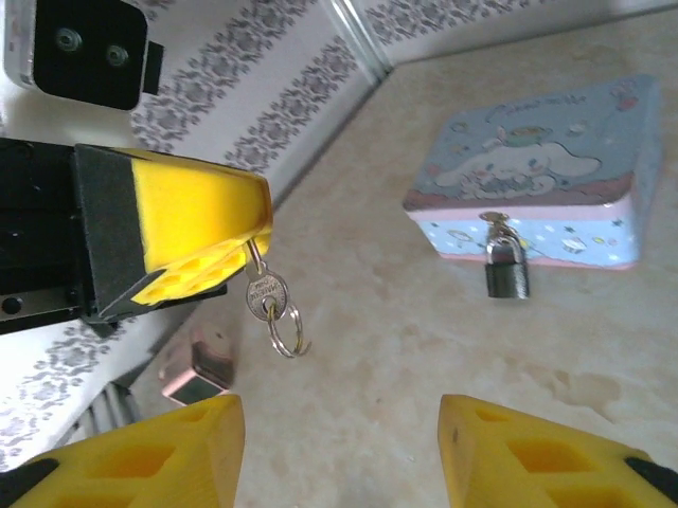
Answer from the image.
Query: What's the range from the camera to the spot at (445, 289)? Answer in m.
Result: 0.385
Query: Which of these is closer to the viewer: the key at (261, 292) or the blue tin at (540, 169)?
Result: key
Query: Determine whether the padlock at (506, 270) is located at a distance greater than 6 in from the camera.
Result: yes
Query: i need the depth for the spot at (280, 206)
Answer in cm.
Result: 74.8
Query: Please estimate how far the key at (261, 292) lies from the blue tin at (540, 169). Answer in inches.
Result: 10.0
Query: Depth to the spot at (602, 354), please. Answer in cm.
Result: 27.5
